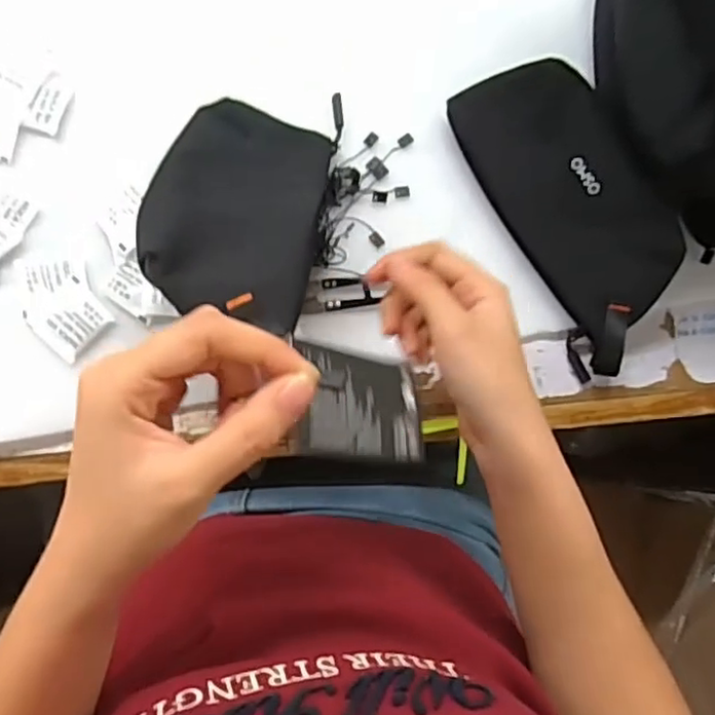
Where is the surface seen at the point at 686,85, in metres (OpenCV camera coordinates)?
(0.190, -0.156, 0.395)

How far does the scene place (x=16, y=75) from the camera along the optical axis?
1.458 feet

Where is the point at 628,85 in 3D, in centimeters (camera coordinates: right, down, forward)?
(16.8, -16.9, 42.6)

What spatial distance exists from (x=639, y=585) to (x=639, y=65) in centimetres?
55.6

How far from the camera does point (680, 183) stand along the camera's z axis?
15.93 inches

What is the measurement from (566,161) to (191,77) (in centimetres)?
26.1

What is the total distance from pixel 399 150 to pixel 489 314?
0.578 ft

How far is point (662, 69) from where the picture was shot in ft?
1.335

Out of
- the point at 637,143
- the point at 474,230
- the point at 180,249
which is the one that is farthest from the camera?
the point at 474,230

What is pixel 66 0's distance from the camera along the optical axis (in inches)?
18.00

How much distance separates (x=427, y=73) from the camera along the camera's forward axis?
19.16 inches

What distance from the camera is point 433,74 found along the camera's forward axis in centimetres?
48.8

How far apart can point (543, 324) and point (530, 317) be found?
0.40 inches

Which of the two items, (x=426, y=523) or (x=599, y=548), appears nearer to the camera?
(x=599, y=548)

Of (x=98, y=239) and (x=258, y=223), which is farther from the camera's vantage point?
(x=98, y=239)

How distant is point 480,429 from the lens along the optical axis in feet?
1.156

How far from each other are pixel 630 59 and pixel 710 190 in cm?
9.9

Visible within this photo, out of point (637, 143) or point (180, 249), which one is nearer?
point (180, 249)

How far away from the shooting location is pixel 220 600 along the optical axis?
341 mm

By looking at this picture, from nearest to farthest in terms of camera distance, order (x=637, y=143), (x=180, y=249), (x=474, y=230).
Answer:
(x=180, y=249)
(x=637, y=143)
(x=474, y=230)

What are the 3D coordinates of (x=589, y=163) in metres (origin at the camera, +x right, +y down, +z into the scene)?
(0.150, -0.125, 0.440)

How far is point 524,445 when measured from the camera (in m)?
0.346

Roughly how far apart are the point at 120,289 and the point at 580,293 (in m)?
0.306
